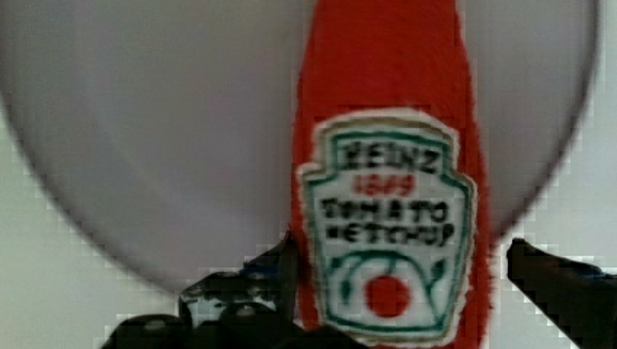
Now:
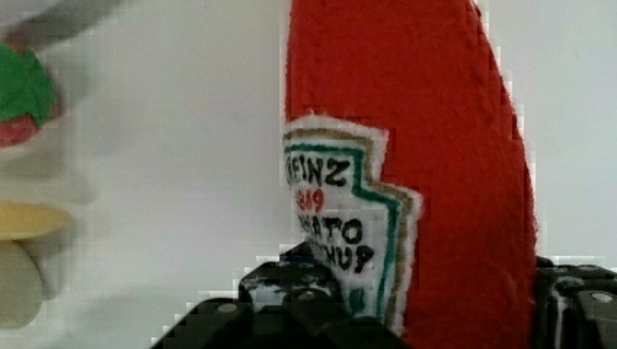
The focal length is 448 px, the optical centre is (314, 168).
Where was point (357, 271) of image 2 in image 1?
moved
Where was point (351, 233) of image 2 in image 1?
moved
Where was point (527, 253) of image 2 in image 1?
moved
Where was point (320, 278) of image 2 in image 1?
on the gripper
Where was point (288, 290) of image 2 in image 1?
on the gripper
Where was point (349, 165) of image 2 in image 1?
moved
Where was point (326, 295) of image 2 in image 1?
on the gripper
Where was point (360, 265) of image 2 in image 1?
moved
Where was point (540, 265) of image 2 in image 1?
on the gripper
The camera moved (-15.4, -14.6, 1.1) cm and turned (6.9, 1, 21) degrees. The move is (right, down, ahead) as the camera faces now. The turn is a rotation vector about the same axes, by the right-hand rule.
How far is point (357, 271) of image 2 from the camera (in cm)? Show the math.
In image 1: it moved, so can't triangulate
Depth by eye ≈ 12.5 cm
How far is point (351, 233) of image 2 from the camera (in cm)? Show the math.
In image 1: it moved, so can't triangulate
Depth by eye ≈ 12.7 cm
